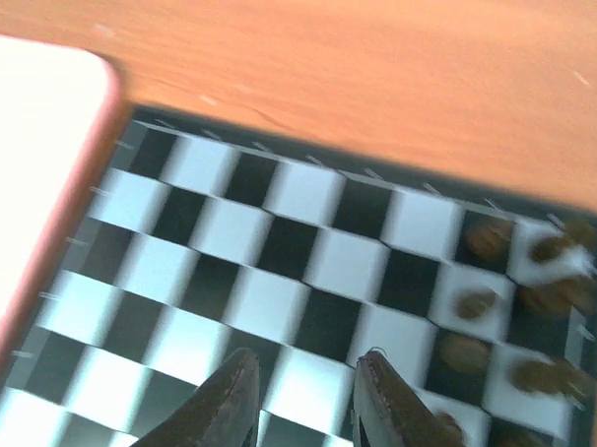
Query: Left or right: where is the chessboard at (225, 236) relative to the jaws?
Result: left
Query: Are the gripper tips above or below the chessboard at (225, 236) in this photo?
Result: below
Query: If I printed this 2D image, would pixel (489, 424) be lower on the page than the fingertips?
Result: yes
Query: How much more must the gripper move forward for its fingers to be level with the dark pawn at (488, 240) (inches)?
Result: 3.5 in
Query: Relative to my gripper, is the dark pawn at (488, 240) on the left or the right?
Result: right
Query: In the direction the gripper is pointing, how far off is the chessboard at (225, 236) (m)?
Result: 0.115 m
